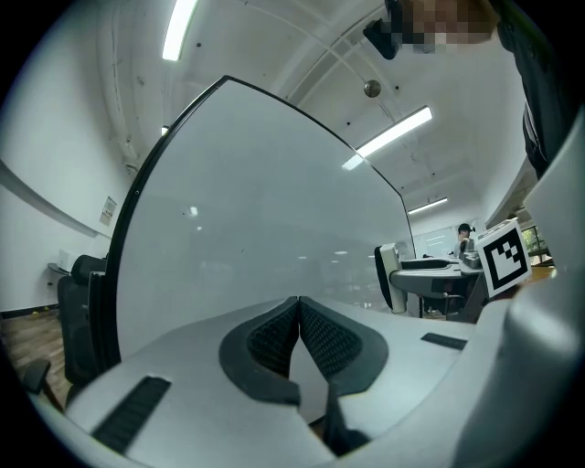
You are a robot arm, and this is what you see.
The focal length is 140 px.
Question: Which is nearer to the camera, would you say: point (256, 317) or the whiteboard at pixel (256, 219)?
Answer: Point (256, 317) sits closer.

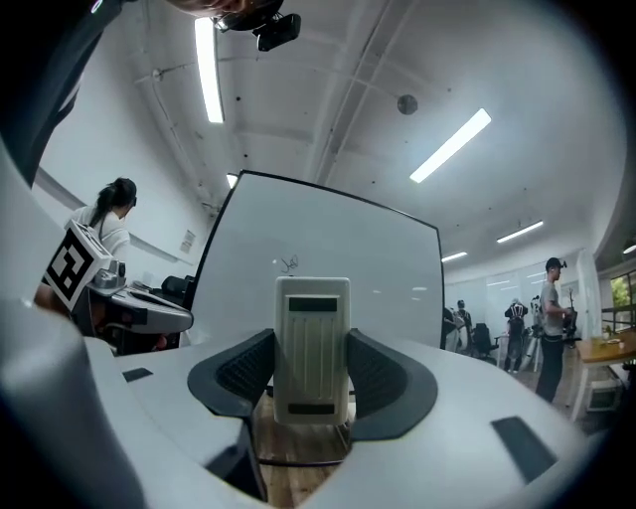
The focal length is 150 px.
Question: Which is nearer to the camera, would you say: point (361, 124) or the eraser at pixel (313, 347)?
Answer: The eraser at pixel (313, 347) sits closer.

